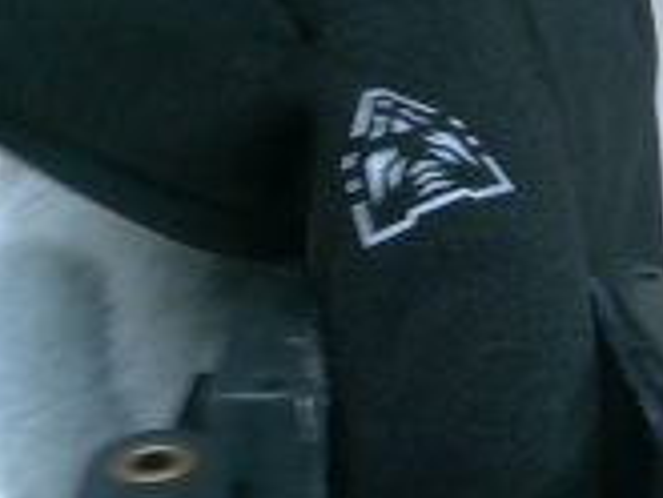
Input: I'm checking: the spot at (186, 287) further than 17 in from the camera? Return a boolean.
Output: False
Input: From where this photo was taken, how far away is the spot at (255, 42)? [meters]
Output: 0.115 m.
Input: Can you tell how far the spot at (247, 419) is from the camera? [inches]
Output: About 3.2 in.
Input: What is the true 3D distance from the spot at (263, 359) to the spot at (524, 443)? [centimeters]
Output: ~2.7 cm
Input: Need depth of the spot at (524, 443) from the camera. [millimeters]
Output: Depth: 83 mm.
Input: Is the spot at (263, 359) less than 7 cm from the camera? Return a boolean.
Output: False
